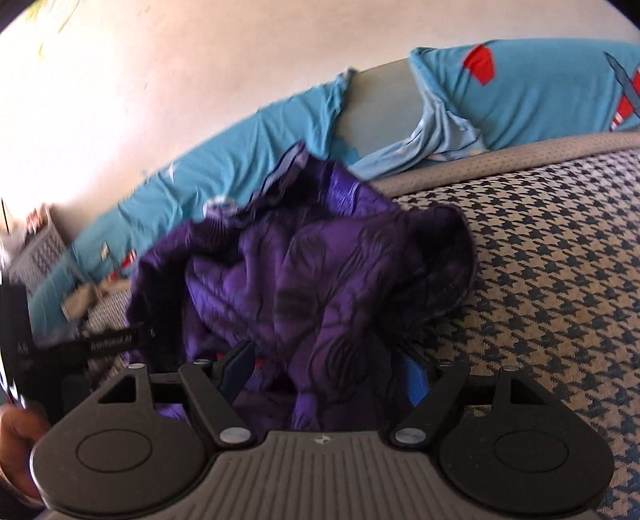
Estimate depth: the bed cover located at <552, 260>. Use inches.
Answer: 8.3 in
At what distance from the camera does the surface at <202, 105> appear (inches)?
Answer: 18.1 in
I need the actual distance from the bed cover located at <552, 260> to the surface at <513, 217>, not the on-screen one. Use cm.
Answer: 7.1 cm
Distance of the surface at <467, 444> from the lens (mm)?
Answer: 50 mm
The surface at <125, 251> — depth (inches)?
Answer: 23.7 in
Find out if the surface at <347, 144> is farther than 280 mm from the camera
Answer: yes
